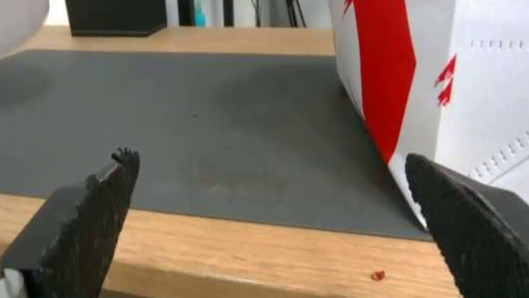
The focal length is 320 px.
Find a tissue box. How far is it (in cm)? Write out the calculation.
Pixel: (118, 6)
Opposite edges: (67, 8), (165, 5)
Size in the image = sqrt((165 - 67)^2 + (8 - 5)^2) = 98 px
Real size ≈ 23.2 cm
Distance = focal length * real size / size in the image = 320 * 23.2 / 98 = 75.8 cm
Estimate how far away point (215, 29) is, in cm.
80.6
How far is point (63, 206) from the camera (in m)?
0.089
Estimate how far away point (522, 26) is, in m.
0.197
